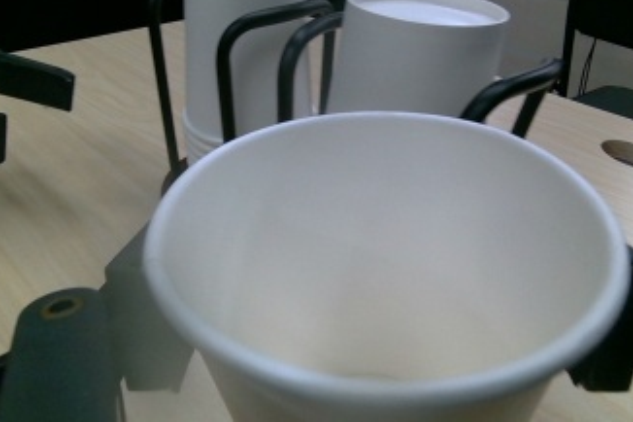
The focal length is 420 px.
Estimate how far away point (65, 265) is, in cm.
21.9
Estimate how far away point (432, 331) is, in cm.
9.9
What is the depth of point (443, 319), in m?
0.096
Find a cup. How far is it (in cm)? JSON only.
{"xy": [422, 34], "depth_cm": 12.2}
